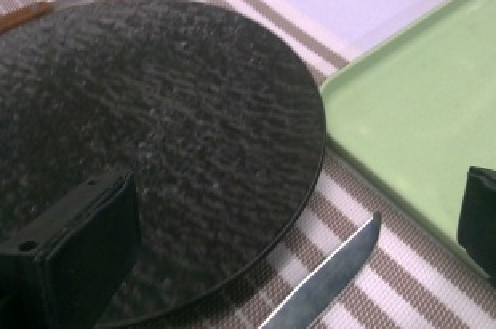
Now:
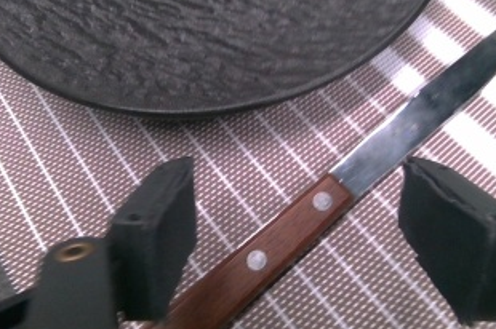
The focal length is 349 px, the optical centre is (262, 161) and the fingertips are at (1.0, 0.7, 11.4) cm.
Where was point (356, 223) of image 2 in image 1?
out of view
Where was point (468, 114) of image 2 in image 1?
[342, 303]
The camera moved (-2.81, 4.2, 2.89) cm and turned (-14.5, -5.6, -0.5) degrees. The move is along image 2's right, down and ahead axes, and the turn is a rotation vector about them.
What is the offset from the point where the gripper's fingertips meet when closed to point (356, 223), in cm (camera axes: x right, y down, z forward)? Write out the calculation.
Match in image 1: out of view, so can't triangulate
Depth by eye ~ 12.2 cm
Right of the camera = (x - centre x) * depth / focal length = (356 - 262) * 12.2 / 349 = 3.3 cm
Down from the camera = (y - centre y) * depth / focal length = (223 - 161) * 12.2 / 349 = 2.2 cm
From the fingertips = (right, down, depth) - fingertips = (3.3, 2.2, 12.2) - (1.0, 0.7, 11.4) = (2.3, 1.5, 0.8) cm
If I closed now, would that point be between the fingertips? maybe
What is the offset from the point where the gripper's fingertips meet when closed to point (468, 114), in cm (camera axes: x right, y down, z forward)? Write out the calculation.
Match in image 1: (342, 303)
Lens distortion: small
Without the rotation = (342, 303) rotated by (14.5, 5.6, 0.5) degrees = (371, 211)
Shift in x = 371 - 468 = -97 px
Pixels from centre = 371 - 262 = 109 px
Depth = (focal length * move right - pixels from centre * move ahead) / shift = (349 * (-2.81) - 109 * 2.89) / (-97) = (-980.69 - 315.01) / (-97) = -1295.7 / (-97) = 13.4 cm
Right of the camera = (x - centre x) * depth / focal length = (468 - 262) * 13.4 / 349 = 7.9 cm
Down from the camera = (y - centre y) * depth / focal length = (114 - 161) * 13.4 / 349 = -1.8 cm
From the fingertips = (right, down, depth) - fingertips = (7.9, -1.8, 13.4) - (1.0, 0.7, 11.4) = (6.9, -2.5, 2.0) cm
If I closed now, would that point be between the fingertips? no
